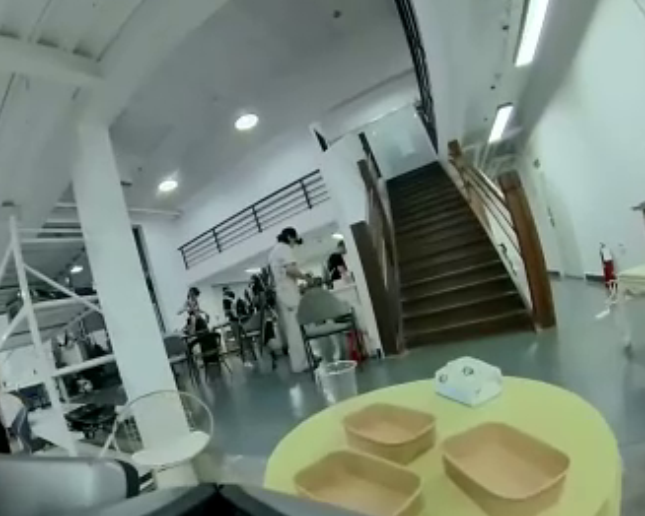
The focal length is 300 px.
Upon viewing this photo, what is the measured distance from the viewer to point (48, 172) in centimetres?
191.1

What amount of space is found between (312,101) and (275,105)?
88.5 cm

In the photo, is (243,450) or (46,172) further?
(46,172)

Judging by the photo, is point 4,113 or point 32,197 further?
point 32,197

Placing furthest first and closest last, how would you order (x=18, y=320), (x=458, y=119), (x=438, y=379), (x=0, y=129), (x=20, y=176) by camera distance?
(x=458, y=119)
(x=20, y=176)
(x=0, y=129)
(x=18, y=320)
(x=438, y=379)

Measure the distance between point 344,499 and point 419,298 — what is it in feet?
10.46

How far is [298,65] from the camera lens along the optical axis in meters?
5.82

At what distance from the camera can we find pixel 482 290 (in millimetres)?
3064

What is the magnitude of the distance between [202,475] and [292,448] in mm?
1427

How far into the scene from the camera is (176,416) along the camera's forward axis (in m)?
1.47

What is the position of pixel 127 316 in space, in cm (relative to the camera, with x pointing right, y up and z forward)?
(-114.3, -30.3, 148.8)

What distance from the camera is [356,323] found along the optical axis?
302.1 centimetres

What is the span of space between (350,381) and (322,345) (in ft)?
8.82

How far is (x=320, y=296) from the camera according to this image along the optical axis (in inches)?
98.03

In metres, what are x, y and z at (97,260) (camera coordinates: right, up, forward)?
(-1.348, 0.052, 1.506)

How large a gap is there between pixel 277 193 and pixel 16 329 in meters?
6.64

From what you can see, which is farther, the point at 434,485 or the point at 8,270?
the point at 8,270

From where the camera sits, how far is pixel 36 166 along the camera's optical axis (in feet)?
6.33

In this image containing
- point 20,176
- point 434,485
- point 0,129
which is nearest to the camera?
point 434,485

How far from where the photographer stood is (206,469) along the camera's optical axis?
137.3 cm

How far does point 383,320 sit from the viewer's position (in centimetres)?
284.5

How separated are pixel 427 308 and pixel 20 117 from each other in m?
3.93

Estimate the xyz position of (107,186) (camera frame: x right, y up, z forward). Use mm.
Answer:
(-1361, 563, 1676)
